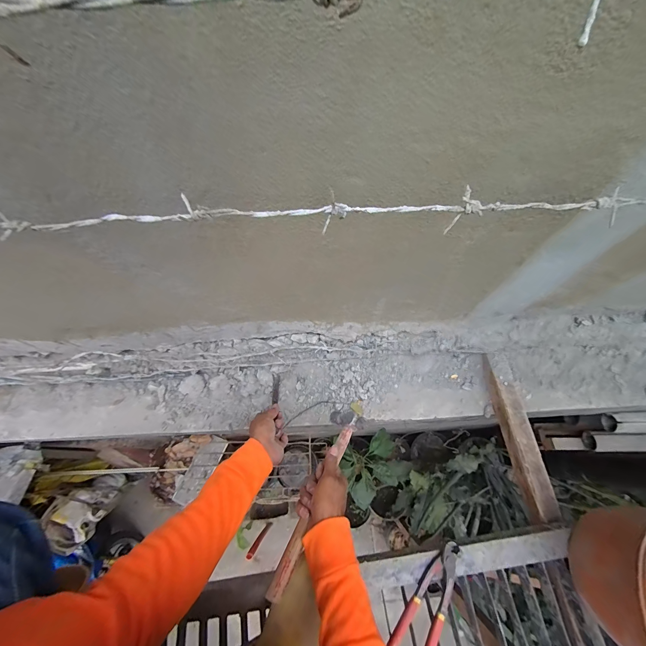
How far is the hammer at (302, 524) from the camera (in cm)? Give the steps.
Edge pixels: (355, 415), (272, 604)
Real span across the line of sight ≈ 35.3 cm
Span in pixels = √((355 − 272)² + (604 − 415)²) = 206 px
Focal length ≈ 290 px
Depth = focal length × real span ÷ span in pixels = 290 × 35.3 ÷ 206 = 49.7 cm
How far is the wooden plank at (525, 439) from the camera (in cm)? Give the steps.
Edge pixels: (489, 353), (548, 524)
Real span across the line of sight ≈ 38.3 cm
Span in pixels = √((548 − 489)² + (524 − 353)²) = 181 px
Depth = focal length × real span ÷ span in pixels = 290 × 38.3 ÷ 181 = 61.4 cm
